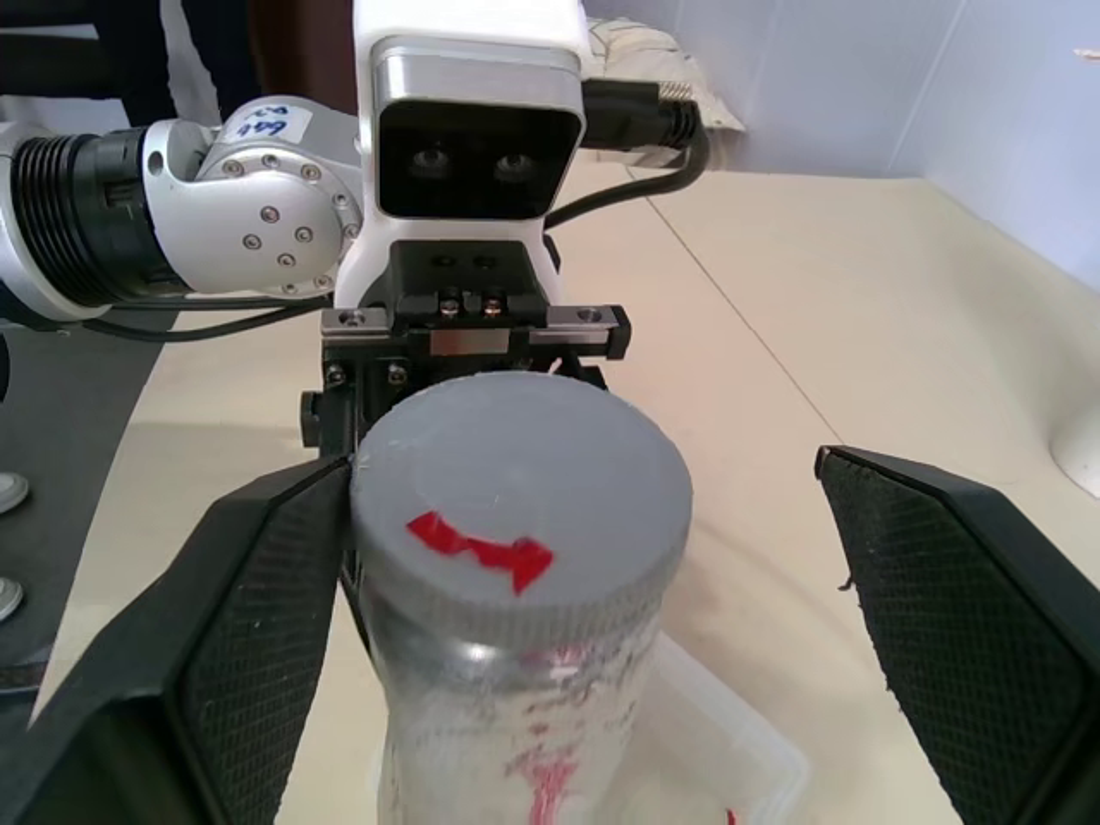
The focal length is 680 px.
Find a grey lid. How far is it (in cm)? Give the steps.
Pixel: (513, 456)
Endpoints: (353, 511), (690, 511)
Apparent size = 690 - 353 = 337 px
Actual size ≈ 4.6 cm
Distance = focal length × actual size / apparent size = 680 × 4.6 / 337 = 9.3 cm
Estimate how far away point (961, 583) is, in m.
0.07
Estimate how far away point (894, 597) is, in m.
0.08
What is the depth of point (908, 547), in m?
0.08
